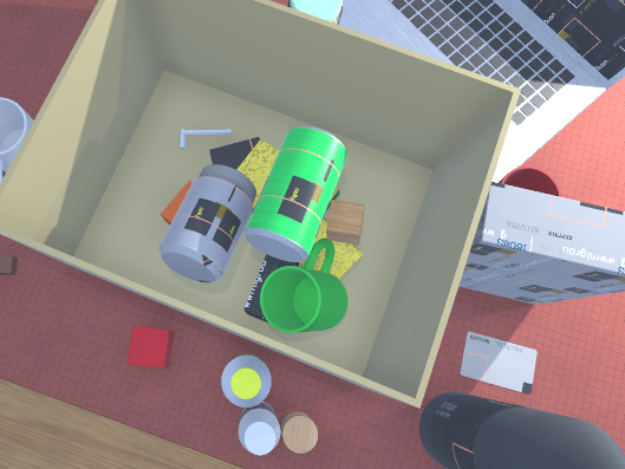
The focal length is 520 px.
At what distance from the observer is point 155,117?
0.686 meters

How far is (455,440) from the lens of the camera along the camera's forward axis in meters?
0.537

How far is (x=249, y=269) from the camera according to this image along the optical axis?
2.159ft

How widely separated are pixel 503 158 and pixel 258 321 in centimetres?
38.4

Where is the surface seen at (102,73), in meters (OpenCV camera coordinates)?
(-0.222, -0.170, 0.528)

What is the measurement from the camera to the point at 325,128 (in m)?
0.704

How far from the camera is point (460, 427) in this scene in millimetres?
537

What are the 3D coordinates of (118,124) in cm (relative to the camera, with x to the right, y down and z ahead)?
(-23.9, -13.5, 61.9)

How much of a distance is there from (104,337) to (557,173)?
2.041 ft

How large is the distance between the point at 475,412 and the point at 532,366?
18.1 cm

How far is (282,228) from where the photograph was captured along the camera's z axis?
47.3cm

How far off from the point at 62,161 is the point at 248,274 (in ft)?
0.854

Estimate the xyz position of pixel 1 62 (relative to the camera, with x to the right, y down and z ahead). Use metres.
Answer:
(-0.433, -0.241, 0.681)

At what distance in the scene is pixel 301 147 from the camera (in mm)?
502

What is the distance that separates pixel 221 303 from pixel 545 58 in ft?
1.803

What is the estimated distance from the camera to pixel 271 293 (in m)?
0.559

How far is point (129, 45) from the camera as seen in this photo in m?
0.566
